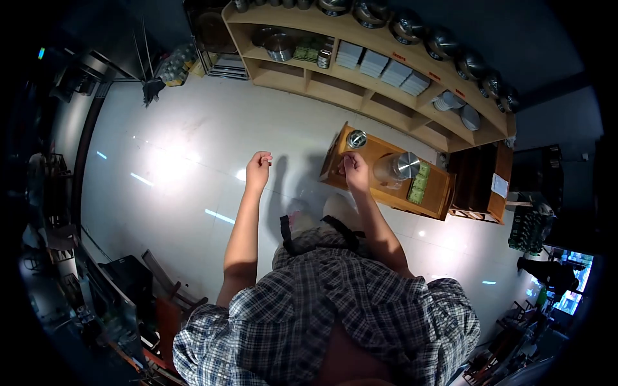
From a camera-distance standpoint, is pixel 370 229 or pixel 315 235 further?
pixel 315 235

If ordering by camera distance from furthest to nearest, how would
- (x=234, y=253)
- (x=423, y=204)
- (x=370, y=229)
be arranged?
(x=423, y=204) > (x=370, y=229) > (x=234, y=253)

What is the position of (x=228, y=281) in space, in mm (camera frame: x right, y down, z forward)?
(-174, 208, 367)

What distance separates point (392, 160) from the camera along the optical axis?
2.218ft

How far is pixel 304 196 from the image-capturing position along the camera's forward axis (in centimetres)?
147.0

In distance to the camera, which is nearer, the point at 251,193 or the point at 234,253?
the point at 234,253

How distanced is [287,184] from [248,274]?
108.6cm

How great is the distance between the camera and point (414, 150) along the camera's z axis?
153.0 centimetres

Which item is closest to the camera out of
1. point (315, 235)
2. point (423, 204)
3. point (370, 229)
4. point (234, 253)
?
point (234, 253)

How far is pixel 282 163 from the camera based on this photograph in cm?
147.4

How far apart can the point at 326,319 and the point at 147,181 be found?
208.6 cm

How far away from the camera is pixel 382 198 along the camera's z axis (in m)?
0.864

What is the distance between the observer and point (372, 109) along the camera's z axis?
1455 millimetres

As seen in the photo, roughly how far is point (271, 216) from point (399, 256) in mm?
1140

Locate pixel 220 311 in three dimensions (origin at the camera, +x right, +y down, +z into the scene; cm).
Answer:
(-12.2, 17.4, 21.4)

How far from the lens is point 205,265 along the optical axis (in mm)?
1489

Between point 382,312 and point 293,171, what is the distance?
1.302 m

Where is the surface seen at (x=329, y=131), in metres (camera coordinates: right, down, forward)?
(0.161, -0.416, 1.462)

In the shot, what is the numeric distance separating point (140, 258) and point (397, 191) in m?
2.328

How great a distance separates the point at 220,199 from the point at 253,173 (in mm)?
1187

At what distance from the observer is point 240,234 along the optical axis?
43.0 cm

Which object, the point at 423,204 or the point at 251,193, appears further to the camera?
the point at 423,204

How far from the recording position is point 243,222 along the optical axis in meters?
0.442
